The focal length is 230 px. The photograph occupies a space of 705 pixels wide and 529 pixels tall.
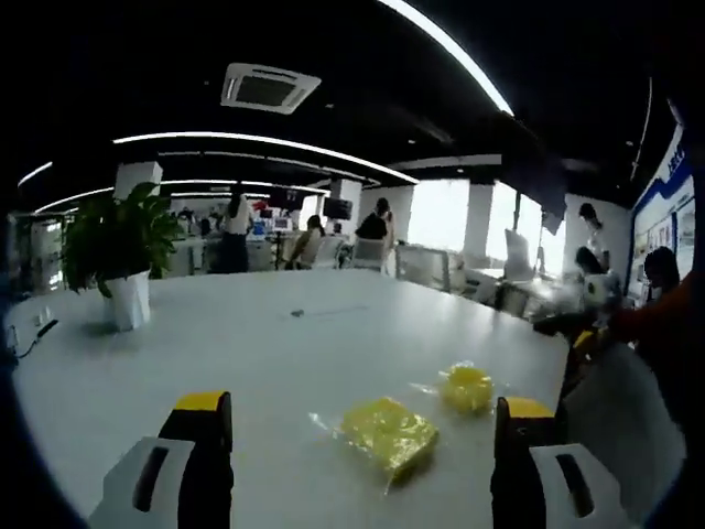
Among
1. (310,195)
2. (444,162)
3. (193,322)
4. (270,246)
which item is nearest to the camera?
(193,322)

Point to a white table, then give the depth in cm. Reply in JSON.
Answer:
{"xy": [253, 331], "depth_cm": 44.7}

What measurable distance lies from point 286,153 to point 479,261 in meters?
4.46

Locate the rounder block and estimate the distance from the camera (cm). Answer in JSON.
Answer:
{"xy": [466, 388], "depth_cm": 28.1}

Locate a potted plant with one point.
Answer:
(120,248)

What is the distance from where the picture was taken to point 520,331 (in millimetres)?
606

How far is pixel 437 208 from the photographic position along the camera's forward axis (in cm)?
470.9

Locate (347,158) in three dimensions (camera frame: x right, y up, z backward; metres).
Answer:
(-0.316, 2.335, -3.840)

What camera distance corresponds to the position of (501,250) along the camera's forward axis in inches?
147.16

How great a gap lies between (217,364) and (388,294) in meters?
0.66

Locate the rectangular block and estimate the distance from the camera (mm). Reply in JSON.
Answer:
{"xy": [388, 433], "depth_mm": 197}

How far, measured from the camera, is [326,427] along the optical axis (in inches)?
9.38

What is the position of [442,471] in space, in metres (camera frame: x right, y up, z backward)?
(0.082, -0.196, -0.178)

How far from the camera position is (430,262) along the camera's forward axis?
1618 millimetres

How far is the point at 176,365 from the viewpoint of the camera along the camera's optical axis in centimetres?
27.0

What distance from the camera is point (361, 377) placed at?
1.154 ft

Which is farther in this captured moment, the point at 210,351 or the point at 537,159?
the point at 537,159

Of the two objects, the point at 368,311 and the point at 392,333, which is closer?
the point at 392,333

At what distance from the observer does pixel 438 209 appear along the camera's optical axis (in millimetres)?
4694

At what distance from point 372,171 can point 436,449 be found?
5.90 metres

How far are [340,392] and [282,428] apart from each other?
0.11 m
